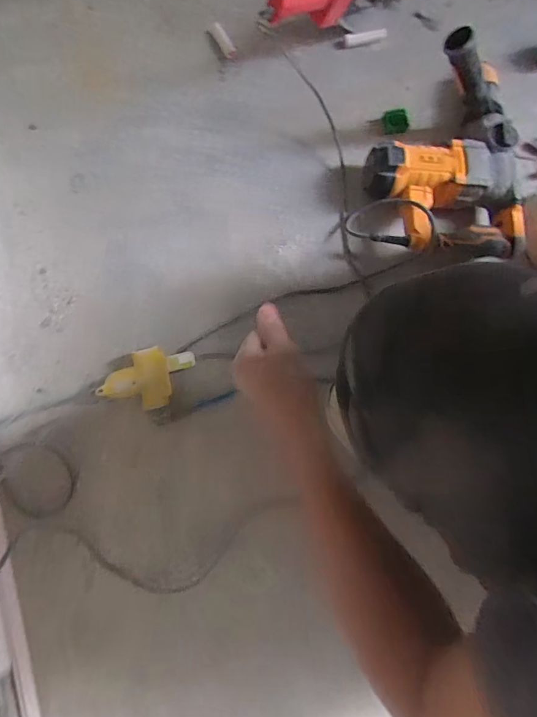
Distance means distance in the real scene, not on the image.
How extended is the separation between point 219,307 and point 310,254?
181 mm

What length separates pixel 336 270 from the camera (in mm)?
633

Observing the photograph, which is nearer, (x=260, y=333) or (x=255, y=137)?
(x=260, y=333)

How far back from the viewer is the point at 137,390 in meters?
0.551

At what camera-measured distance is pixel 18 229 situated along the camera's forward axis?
0.574 meters

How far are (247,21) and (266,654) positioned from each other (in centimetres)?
109.5

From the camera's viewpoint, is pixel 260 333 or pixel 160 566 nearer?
pixel 260 333

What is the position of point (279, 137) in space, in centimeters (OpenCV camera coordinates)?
(2.0, -41.7, 64.8)

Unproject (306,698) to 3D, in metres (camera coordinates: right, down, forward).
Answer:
(0.043, 0.439, 0.611)

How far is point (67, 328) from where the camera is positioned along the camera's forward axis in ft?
1.951

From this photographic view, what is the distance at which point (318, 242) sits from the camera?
64.2 cm

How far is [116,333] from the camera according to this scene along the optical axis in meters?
0.613

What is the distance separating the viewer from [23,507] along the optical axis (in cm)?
52.8

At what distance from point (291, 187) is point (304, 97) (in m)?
0.169

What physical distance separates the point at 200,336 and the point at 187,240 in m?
0.172

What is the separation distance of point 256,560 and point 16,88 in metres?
0.884

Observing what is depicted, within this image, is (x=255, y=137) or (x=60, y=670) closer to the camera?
(x=60, y=670)

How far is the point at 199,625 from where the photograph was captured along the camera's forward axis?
599mm

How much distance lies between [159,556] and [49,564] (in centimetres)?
15.3

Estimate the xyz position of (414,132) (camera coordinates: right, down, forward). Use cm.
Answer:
(26.8, -42.7, 67.2)

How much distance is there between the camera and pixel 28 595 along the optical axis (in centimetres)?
54.7
